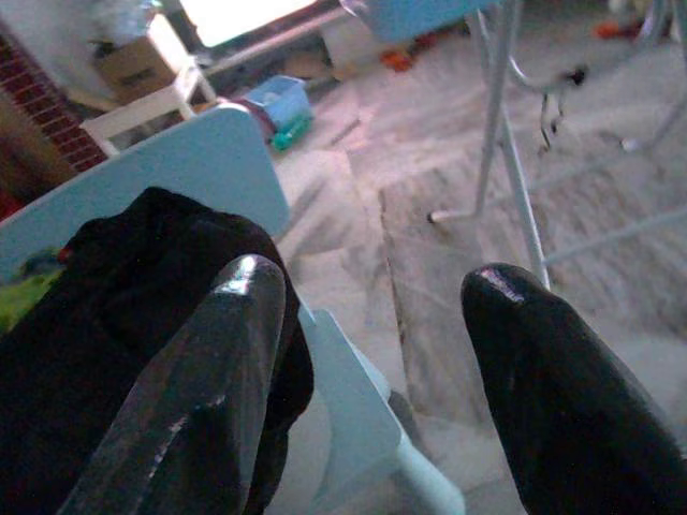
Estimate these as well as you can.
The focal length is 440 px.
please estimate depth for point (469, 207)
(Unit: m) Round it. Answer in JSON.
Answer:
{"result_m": 1.20}
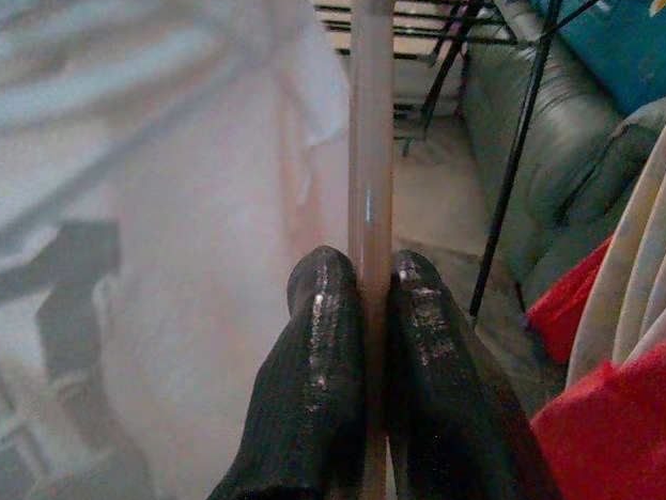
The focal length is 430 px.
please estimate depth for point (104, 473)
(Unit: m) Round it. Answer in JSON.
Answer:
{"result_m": 0.26}
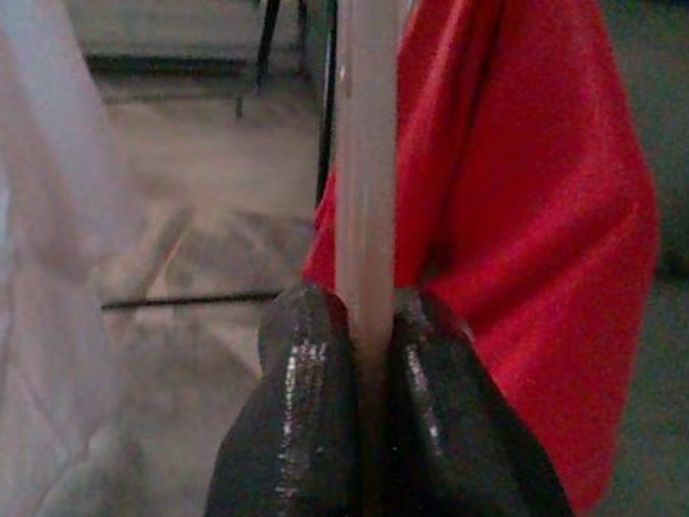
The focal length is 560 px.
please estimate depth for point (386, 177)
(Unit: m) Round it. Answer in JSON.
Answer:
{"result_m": 0.08}
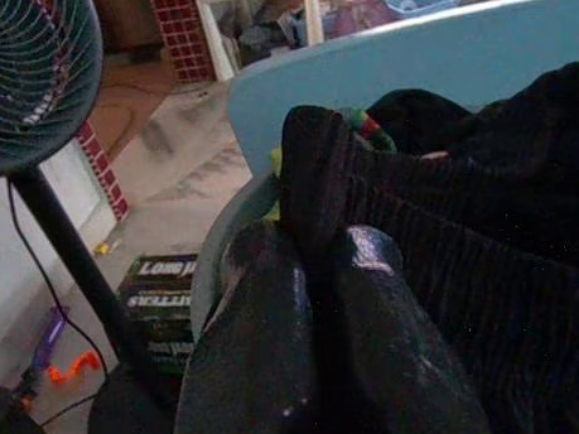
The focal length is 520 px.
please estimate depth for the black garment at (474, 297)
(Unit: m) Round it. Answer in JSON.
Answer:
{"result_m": 0.12}
